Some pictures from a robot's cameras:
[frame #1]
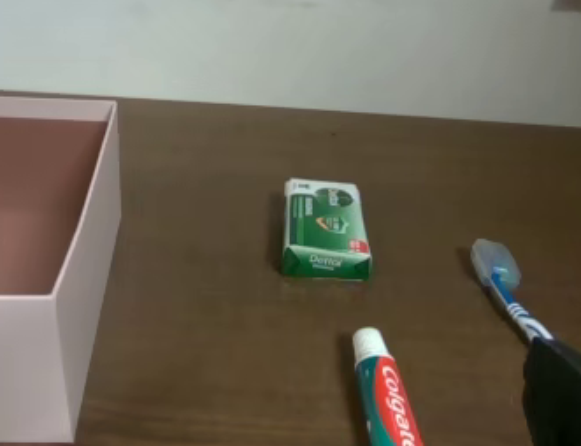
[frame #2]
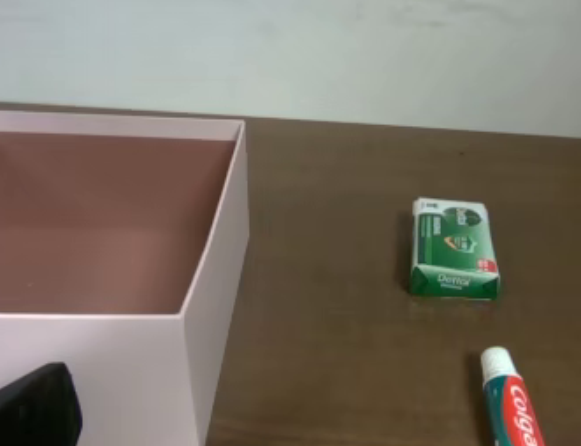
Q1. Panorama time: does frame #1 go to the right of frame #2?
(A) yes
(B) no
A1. (A)

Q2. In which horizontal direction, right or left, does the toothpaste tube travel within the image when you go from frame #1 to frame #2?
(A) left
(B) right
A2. (B)

